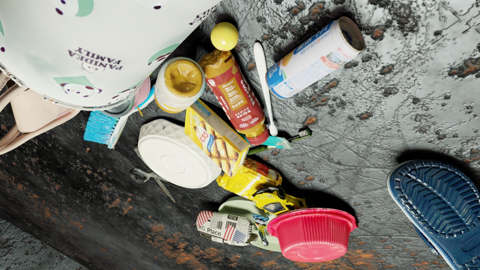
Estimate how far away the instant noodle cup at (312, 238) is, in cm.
73.0
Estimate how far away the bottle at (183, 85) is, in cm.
56.1
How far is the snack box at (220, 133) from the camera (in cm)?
64.5
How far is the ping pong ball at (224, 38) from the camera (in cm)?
49.5
